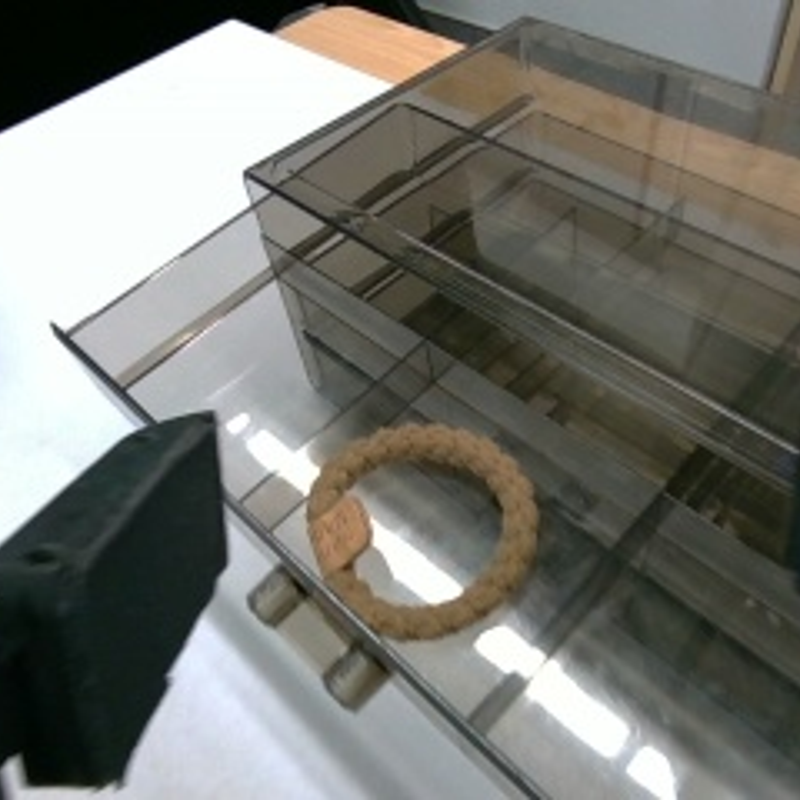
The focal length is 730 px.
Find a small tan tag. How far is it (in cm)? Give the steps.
Location: (338, 528)
Edges: (323, 513), (355, 556)
Size in pixels = sqrt((355 - 323)^2 + (556 - 513)^2) = 54 px
Actual size: about 1.2 cm
Depth = focal length * actual size / size in pixels = 730 * 1.2 / 54 = 16.2 cm
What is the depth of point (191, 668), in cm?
23.0
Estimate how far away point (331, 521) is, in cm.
16.6
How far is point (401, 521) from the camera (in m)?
0.171
